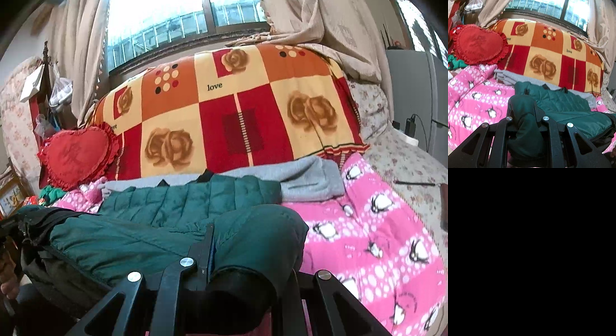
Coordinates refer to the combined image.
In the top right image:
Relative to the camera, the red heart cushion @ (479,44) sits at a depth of 39.1 cm.
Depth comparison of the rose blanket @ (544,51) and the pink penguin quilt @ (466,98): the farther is the rose blanket.
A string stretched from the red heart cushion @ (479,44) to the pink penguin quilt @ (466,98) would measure 35.5 cm.
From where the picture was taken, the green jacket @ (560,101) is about 31.7 cm away.
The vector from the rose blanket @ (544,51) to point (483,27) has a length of 58.2 cm.
